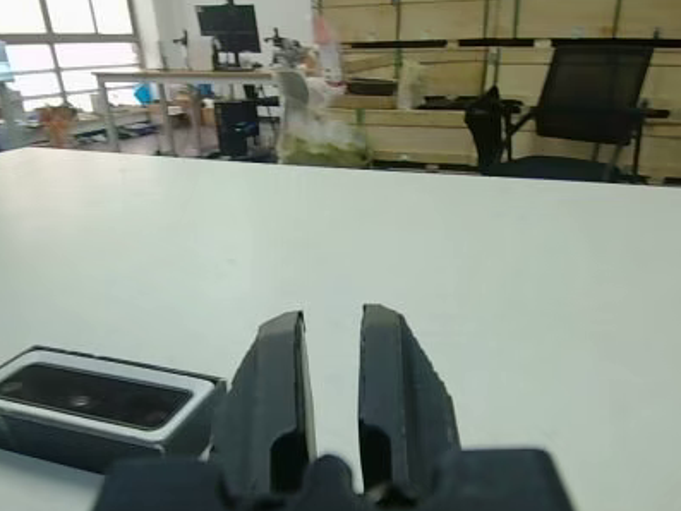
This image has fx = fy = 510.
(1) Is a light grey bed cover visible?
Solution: no
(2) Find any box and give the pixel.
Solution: 83,398
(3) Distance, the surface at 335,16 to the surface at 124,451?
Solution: Around 3.014 meters.
